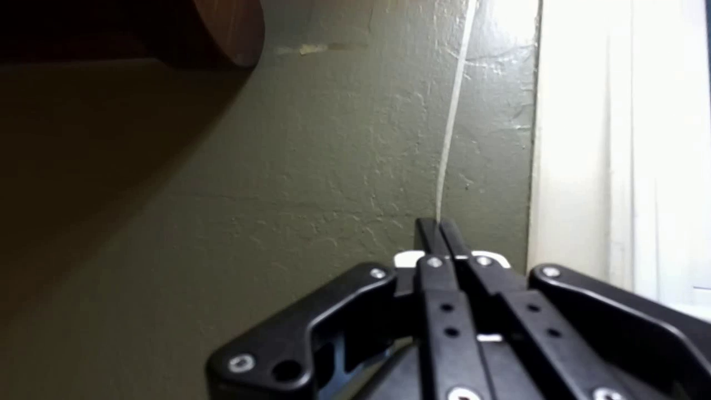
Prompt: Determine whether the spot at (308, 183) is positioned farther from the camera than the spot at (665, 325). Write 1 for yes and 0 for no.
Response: 1

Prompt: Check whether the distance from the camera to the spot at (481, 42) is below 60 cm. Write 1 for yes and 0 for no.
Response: 1

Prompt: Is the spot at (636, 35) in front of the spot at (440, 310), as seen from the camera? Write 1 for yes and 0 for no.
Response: 0

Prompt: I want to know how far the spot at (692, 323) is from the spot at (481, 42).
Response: 23.8 cm

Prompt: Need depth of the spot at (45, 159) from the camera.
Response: 37.1 cm

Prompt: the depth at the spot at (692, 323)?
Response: 9.7 cm

